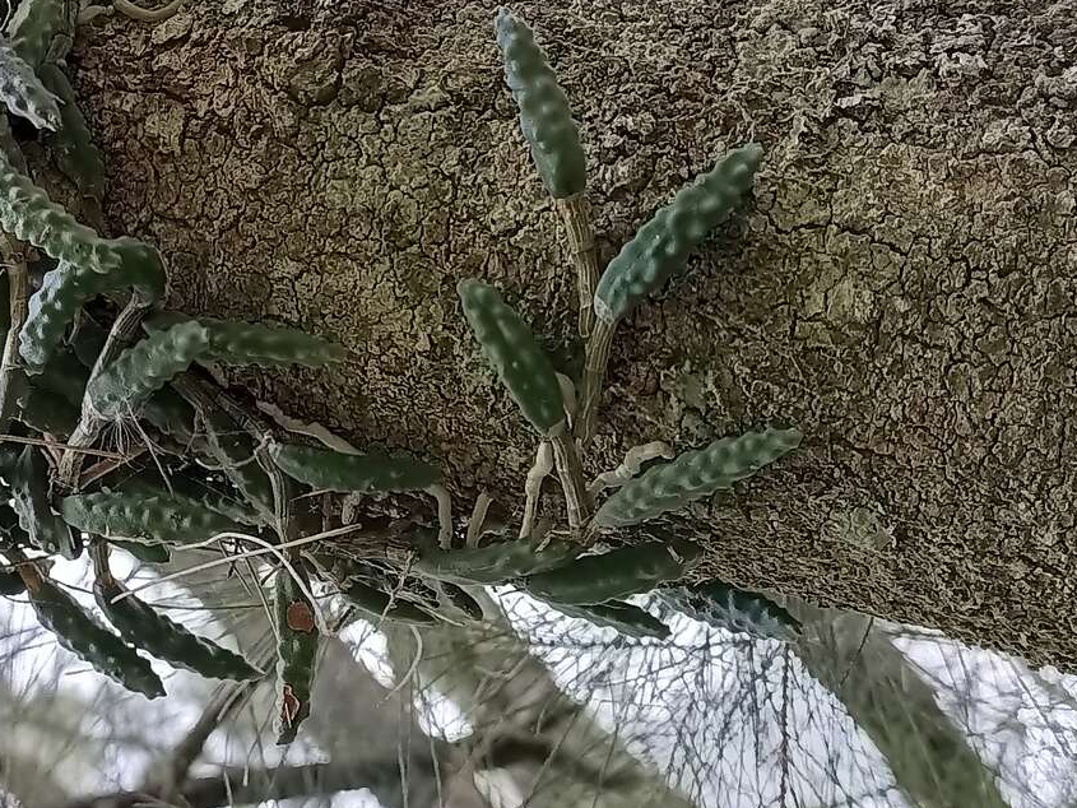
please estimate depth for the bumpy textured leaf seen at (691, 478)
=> Roughly 230 millimetres.
